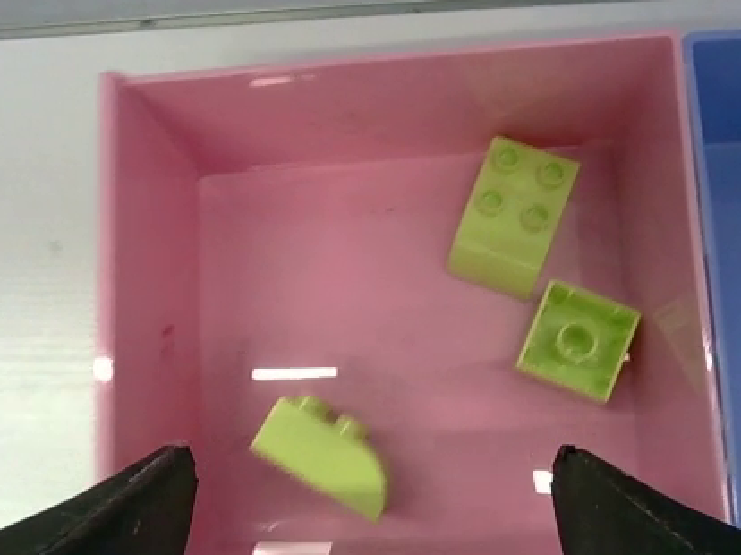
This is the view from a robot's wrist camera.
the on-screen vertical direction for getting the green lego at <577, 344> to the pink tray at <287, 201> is up
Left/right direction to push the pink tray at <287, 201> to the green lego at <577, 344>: right.
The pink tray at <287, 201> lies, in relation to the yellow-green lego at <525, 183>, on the left side of it in the image.
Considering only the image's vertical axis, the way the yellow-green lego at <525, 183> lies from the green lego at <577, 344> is up.
